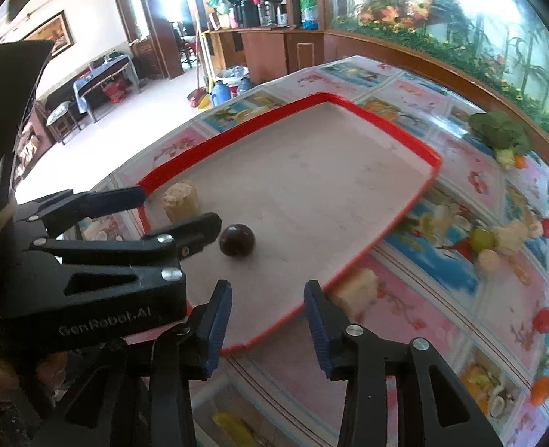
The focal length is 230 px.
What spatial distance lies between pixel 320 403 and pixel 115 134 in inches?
111.02

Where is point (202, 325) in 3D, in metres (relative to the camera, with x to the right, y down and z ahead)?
(-0.027, 0.039, 0.078)

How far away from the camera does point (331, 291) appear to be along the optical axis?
0.467 feet

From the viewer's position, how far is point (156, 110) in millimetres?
2134

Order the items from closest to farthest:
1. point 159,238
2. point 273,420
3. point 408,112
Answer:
point 159,238, point 273,420, point 408,112

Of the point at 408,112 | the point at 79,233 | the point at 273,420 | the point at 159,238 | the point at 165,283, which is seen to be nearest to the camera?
the point at 165,283

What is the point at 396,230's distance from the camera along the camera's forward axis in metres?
0.193

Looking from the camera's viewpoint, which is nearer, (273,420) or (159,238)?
(159,238)

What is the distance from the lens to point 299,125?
287 millimetres

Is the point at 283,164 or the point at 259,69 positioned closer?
the point at 283,164

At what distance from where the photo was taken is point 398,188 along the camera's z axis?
21.8cm

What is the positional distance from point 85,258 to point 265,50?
164.0 centimetres

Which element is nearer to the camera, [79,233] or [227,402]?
[227,402]

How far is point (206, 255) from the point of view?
19.0 cm

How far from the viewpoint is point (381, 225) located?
0.194 metres

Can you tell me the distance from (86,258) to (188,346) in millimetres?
52

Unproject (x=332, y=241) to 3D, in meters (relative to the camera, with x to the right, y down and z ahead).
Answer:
(0.049, 0.015, 0.189)

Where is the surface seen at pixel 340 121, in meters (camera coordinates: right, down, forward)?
(0.094, -0.144, 0.292)

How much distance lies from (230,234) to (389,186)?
16.9 centimetres

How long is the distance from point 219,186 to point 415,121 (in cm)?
32.6

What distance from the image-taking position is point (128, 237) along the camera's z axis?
210 mm

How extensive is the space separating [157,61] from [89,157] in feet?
6.702

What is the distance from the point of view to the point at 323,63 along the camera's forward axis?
119.1cm
